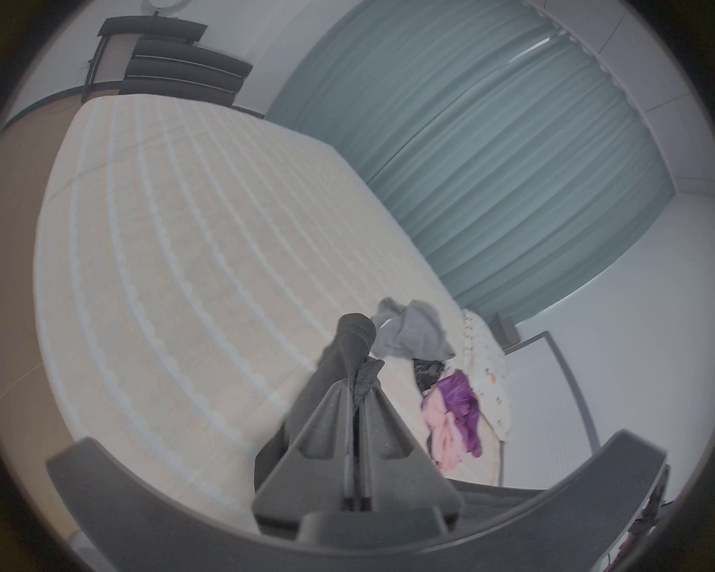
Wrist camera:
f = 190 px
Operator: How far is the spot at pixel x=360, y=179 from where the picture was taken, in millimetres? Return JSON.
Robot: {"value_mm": 1208}
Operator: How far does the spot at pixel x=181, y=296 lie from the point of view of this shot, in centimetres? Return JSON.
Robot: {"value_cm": 21.7}
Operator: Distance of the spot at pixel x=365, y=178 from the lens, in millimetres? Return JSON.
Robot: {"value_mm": 1514}
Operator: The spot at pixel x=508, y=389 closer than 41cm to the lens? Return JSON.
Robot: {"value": false}
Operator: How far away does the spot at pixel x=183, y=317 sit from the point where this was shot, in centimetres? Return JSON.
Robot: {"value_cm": 20.7}
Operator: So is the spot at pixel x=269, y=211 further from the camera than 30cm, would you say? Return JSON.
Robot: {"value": true}
